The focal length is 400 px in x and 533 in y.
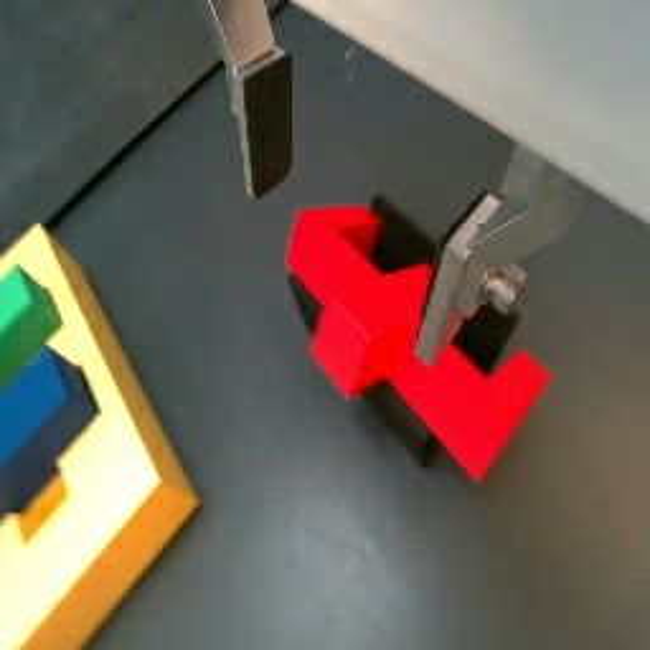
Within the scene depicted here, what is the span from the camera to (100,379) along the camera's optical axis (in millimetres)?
264

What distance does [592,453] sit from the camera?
0.773 ft

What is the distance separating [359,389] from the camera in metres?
0.209

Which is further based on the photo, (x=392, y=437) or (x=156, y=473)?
(x=392, y=437)

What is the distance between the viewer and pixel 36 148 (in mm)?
399

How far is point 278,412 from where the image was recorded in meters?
0.287

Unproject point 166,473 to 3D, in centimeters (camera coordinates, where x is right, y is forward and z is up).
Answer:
(-9.4, 24.7, -6.8)

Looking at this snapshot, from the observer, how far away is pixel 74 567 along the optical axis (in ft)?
0.718

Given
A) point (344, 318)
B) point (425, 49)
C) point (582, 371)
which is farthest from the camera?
point (582, 371)

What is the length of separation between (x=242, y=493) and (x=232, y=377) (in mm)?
68

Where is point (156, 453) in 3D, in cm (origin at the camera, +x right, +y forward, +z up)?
(-10.2, 25.0, -6.0)

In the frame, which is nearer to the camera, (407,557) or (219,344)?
(407,557)

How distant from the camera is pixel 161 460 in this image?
0.251 metres

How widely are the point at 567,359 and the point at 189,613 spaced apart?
0.273 metres

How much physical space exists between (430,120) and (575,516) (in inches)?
10.40

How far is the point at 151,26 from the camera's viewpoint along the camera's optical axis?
422 mm

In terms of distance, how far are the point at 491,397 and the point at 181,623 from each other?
0.697 feet

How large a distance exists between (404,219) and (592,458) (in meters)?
0.161

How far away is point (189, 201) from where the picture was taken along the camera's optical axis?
0.388 meters

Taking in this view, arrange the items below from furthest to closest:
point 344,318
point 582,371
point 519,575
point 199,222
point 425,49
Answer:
point 199,222, point 582,371, point 519,575, point 344,318, point 425,49

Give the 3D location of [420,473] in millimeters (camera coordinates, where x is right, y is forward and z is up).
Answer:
(65, 252, -69)

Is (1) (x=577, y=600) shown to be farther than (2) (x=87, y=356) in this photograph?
No

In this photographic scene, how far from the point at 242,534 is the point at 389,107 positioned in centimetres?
30.8
